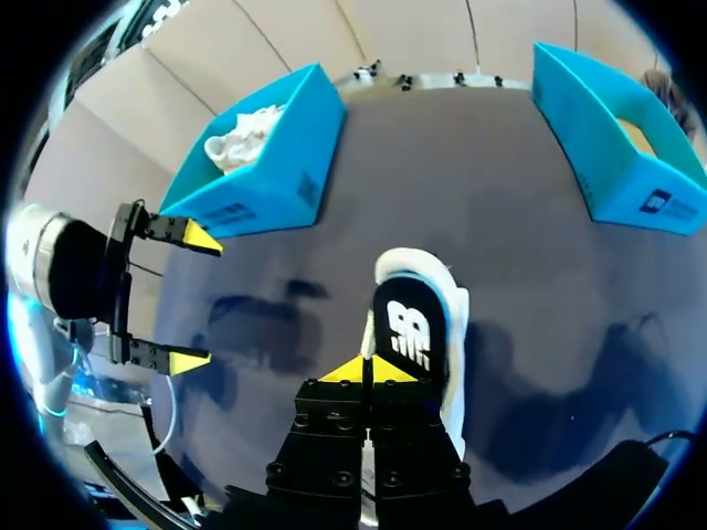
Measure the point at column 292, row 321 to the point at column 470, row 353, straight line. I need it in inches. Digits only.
9.0

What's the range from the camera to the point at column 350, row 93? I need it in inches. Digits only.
70.3

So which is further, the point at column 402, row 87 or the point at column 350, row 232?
point at column 402, row 87

